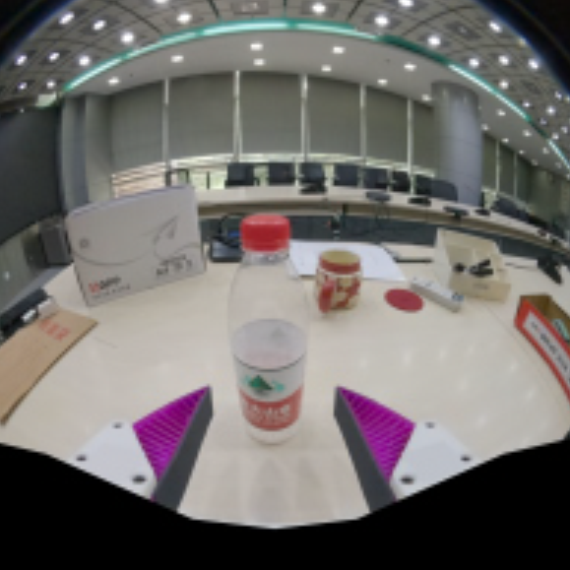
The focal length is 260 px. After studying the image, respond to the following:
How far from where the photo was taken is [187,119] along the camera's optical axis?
3955 mm

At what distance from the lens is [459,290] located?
53.3cm

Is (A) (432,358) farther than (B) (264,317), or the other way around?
(A) (432,358)

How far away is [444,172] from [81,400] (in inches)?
198.45

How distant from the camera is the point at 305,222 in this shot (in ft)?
6.800

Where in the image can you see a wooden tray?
(31, 361)

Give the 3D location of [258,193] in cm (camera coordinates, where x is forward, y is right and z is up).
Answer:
(199.0, -21.0, 74.2)

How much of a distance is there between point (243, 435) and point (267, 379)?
0.116 meters

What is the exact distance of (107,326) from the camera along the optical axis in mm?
418

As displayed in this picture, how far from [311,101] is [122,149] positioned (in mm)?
3934

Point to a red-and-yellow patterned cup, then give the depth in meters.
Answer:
[341, 279], 0.452 meters

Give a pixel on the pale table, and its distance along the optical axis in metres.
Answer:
(122, 364), 0.334 metres

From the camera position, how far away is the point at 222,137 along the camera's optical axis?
4307 millimetres

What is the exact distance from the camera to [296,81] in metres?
3.972

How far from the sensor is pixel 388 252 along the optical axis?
762mm

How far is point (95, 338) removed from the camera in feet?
1.261

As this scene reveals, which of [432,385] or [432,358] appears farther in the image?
[432,358]

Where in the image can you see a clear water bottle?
(267, 338)

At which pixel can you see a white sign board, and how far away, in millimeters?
[134, 246], 494 millimeters

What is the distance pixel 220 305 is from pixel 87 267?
0.319 m

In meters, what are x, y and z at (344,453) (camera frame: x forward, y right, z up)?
(0.228, 0.065, -0.180)

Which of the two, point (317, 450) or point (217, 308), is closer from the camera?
point (317, 450)

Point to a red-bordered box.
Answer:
(559,349)
